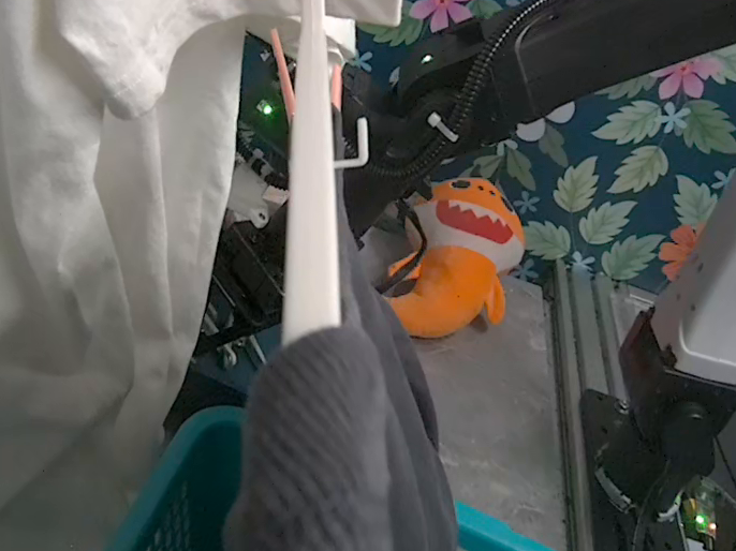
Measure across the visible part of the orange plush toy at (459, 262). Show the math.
Real span ~ 17.4 cm
Edge pixels: (439, 337), (482, 180)
Apparent span = sqrt((482 - 439)**2 + (337 - 180)**2) = 163 px
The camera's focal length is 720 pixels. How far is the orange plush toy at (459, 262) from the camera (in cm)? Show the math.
Distance = focal length * real span / apparent span = 720 * 17.4 / 163 = 76.9 cm
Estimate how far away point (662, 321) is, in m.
0.512
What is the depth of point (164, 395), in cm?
45.5
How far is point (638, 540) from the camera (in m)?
0.554
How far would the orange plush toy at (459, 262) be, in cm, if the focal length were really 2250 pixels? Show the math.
Distance = focal length * real span / apparent span = 2250 * 17.4 / 163 = 240.2 cm
